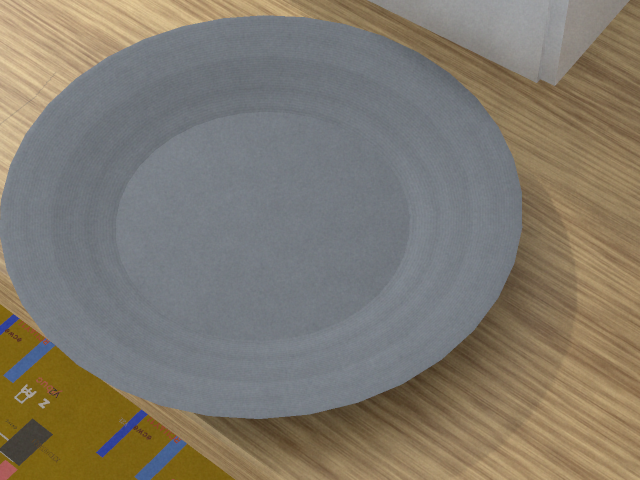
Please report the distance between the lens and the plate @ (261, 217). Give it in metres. about 0.736 meters
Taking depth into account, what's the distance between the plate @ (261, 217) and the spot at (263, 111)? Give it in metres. about 0.069 meters
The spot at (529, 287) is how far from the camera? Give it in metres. about 0.714 meters
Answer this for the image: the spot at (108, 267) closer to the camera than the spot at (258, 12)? yes
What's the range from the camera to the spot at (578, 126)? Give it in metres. about 0.776 meters
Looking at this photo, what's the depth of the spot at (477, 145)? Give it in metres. about 0.745 meters
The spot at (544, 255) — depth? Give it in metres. about 0.726 meters
